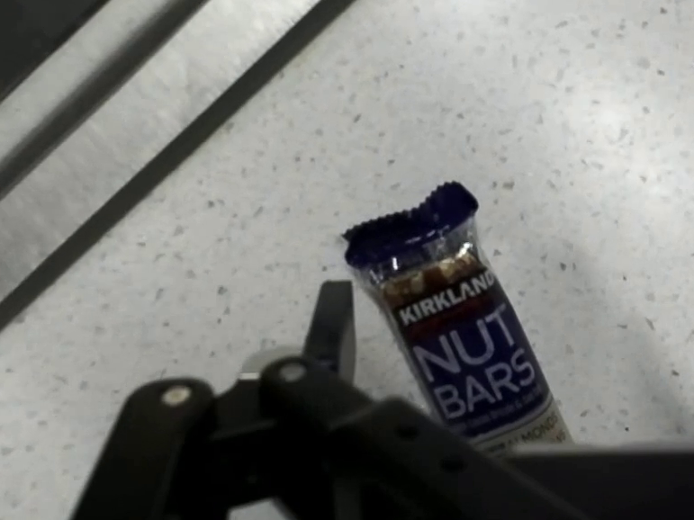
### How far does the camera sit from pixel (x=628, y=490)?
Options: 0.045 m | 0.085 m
0.085 m

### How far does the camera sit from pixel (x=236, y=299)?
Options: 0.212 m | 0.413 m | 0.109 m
0.212 m

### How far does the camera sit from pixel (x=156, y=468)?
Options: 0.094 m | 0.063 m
0.094 m

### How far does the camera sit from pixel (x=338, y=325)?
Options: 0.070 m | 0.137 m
0.137 m

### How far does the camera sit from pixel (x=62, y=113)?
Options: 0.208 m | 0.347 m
0.208 m

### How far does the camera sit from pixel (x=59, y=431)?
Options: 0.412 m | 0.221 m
0.221 m

